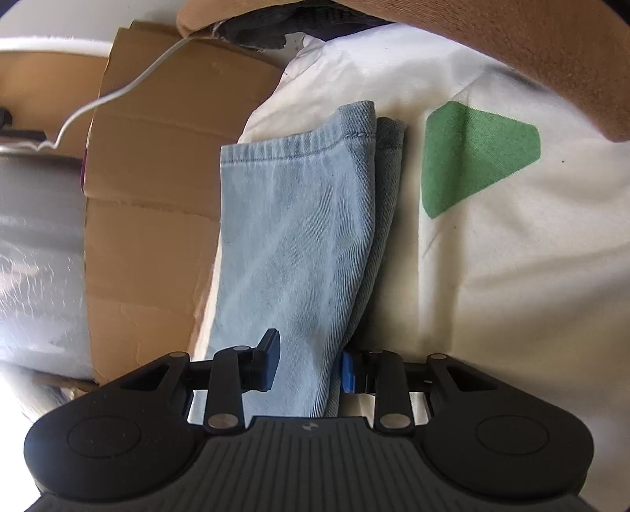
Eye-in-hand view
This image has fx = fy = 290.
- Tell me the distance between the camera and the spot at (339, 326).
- Roughly 11.7cm.
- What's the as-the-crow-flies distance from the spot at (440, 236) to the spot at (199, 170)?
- That's roughly 32.8cm.
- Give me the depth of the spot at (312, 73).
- Looks like 19.9cm.
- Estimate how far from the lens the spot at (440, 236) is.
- That's 10.3cm.
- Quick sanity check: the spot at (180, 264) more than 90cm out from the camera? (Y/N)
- N
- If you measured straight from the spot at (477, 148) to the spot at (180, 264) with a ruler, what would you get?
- Estimated: 43.4cm.
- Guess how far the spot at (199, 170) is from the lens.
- I'd say 34.0cm.
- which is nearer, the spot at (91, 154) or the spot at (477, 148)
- The spot at (477, 148), by the look of it.
